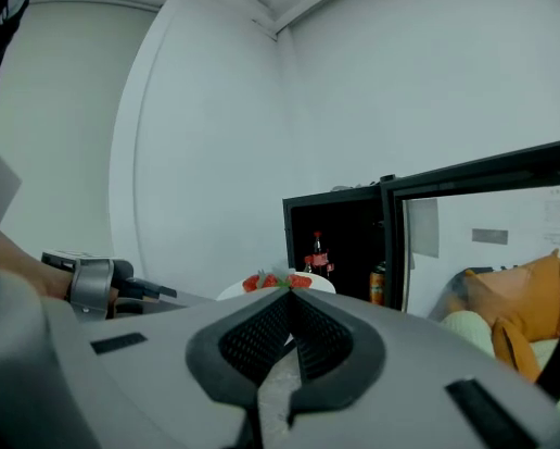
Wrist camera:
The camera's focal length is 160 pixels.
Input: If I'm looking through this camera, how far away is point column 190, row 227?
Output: approximately 26.6 inches
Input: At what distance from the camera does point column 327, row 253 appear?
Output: approximately 24.5 inches
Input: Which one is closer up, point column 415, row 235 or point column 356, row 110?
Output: point column 415, row 235
